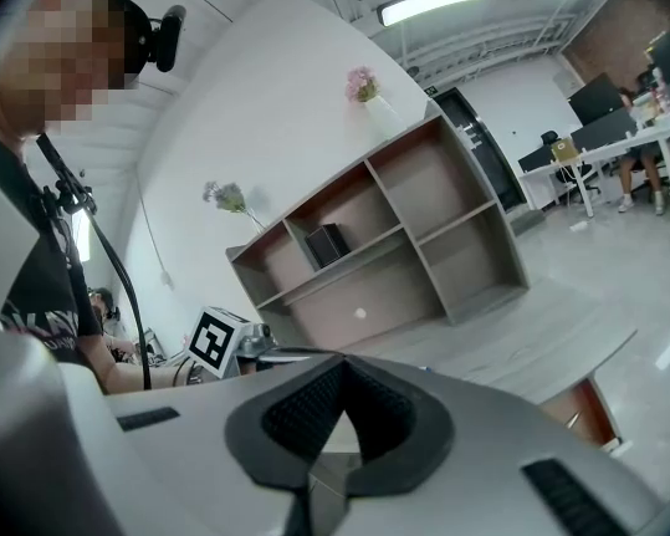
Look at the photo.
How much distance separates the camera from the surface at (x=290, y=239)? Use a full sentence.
The camera depth at the surface at (x=290, y=239) is 29.2 inches.
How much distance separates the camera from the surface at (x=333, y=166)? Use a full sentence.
The camera depth at the surface at (x=333, y=166) is 25.0 inches.
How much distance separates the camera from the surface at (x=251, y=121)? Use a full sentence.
The camera depth at the surface at (x=251, y=121) is 27.5 inches.
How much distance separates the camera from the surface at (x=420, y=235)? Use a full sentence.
The camera depth at the surface at (x=420, y=235) is 22.6 inches.
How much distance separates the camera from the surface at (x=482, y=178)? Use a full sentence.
The camera depth at the surface at (x=482, y=178) is 14.8 inches.
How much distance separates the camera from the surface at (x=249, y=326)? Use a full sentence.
The camera depth at the surface at (x=249, y=326) is 8.8 inches.
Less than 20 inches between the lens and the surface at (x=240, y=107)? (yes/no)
no
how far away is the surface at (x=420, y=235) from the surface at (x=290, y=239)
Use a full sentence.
The surface at (x=290, y=239) and the surface at (x=420, y=235) sit about 19.4 inches from each other.
